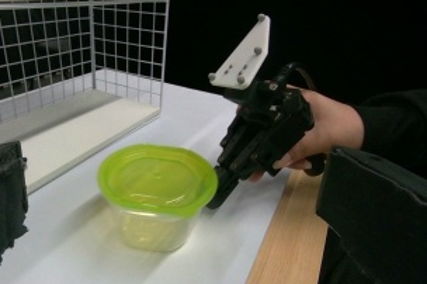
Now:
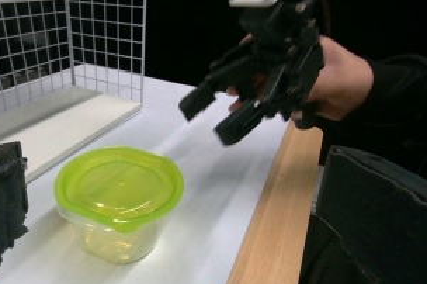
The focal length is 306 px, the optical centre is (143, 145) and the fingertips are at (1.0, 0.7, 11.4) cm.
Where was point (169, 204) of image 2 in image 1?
[202, 198]
